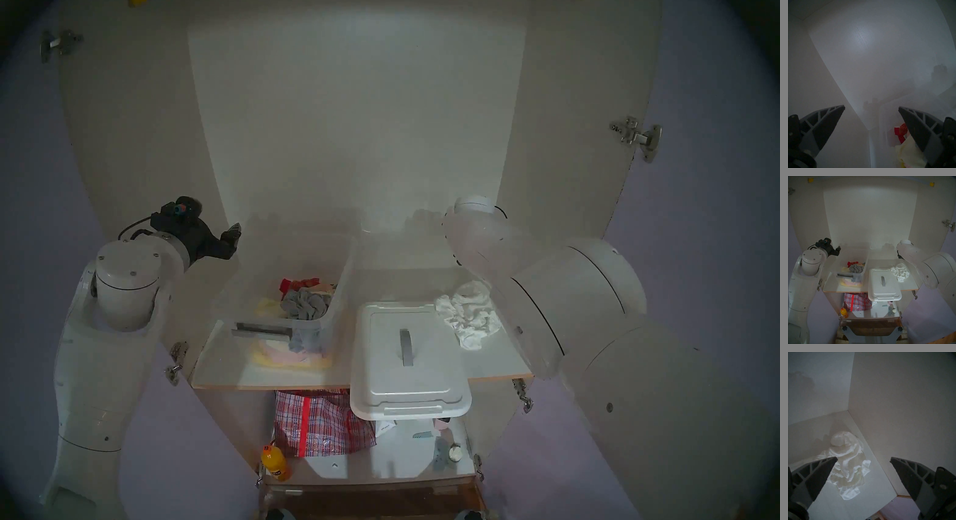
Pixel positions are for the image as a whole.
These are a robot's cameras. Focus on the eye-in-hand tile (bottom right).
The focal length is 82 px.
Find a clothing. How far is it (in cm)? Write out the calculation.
Pixel: (848, 463)
Endpoints: (828, 479), (863, 450)
Size in pixels = sqrt((863 - 828)^2 + (479 - 450)^2) = 45 px
True size: about 17.4 cm
Distance from the camera = focal length * true size / size in pixels = 82 * 17.4 / 45 = 31.7 cm
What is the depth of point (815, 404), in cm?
36.6
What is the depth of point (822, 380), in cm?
29.6
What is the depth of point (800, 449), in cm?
32.3
